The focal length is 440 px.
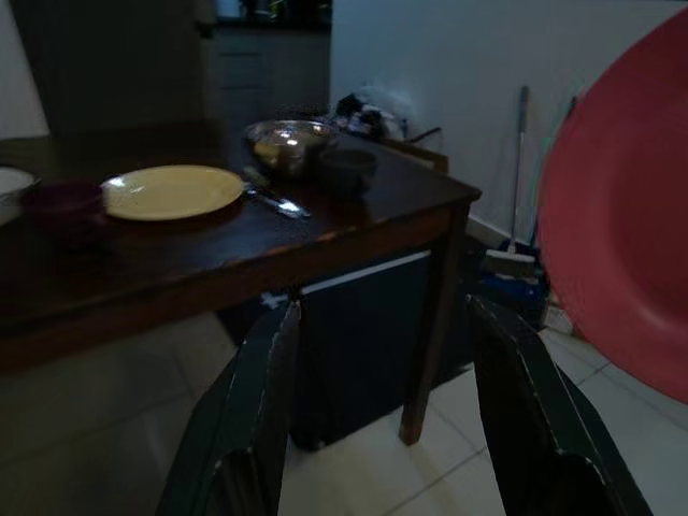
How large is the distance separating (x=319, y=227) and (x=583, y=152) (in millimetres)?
363

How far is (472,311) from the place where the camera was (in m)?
0.10

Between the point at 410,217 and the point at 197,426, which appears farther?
the point at 410,217

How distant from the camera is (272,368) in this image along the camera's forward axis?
8.2cm

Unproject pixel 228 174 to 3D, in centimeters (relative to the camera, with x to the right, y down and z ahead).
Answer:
(-18.3, -12.7, 67.8)

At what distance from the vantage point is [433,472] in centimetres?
98.9

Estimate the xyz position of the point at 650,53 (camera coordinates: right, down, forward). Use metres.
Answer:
(0.164, -0.110, 0.234)

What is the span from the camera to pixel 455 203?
69.1 cm

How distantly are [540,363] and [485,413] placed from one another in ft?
0.07

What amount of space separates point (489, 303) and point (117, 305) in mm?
422

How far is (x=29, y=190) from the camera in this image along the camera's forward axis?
1.622ft

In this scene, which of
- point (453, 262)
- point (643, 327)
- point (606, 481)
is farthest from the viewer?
point (453, 262)

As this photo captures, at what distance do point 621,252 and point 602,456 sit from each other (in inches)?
8.17

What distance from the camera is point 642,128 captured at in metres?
0.24

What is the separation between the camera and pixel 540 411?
7.1cm

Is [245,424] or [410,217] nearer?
[245,424]

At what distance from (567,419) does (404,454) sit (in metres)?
1.06

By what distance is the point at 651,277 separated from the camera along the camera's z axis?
0.23m

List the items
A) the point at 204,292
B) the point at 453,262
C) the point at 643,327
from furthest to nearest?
the point at 453,262 → the point at 204,292 → the point at 643,327

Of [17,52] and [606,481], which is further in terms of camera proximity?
[17,52]

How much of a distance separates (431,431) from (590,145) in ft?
3.20

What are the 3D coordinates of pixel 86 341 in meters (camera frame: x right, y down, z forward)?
(-0.260, 0.085, 0.435)

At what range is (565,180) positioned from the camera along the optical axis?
9.92 inches
